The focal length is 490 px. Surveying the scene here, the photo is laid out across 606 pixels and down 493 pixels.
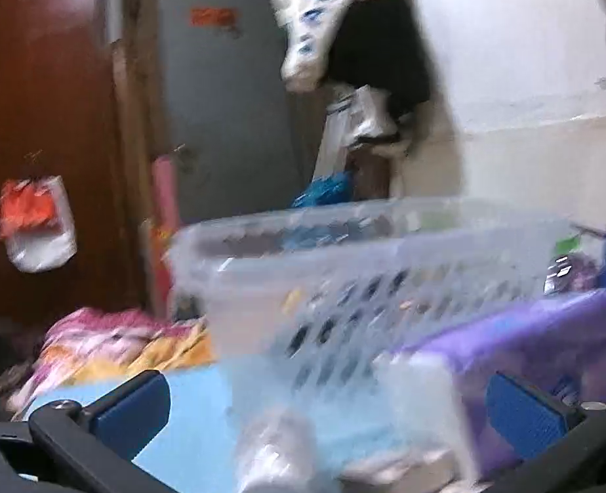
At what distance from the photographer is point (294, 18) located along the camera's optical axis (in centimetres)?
131.8

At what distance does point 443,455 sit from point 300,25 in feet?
4.255

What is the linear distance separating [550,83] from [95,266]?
6.919ft

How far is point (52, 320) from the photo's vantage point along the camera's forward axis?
7.330 ft

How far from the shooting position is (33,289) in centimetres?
218.5

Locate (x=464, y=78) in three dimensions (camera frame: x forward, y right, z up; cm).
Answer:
(128.7, 45.4, 48.3)

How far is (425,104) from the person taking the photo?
1500mm

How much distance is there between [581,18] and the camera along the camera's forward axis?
0.853 meters

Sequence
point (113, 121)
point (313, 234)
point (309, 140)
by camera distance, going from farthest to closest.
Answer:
point (309, 140) > point (113, 121) > point (313, 234)

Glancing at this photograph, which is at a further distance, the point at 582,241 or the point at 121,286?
the point at 121,286

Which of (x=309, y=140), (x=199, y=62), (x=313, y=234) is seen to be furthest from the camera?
(x=309, y=140)

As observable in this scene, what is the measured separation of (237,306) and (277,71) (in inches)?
105.47

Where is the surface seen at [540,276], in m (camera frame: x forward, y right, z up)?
(0.321, 0.170, -0.021)

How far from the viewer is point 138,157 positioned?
2583 mm

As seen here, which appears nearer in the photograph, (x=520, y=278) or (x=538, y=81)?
(x=520, y=278)

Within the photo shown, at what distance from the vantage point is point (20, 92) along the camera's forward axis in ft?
6.661

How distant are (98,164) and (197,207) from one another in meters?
0.647

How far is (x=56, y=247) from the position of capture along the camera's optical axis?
7.034 feet

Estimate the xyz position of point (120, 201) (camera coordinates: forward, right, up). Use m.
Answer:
(2.367, -0.931, 0.234)

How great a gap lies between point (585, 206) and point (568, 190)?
6.3 cm

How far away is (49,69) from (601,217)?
235.2 centimetres

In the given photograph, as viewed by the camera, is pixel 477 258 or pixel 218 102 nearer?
pixel 477 258

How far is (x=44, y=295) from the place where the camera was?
2.207 metres
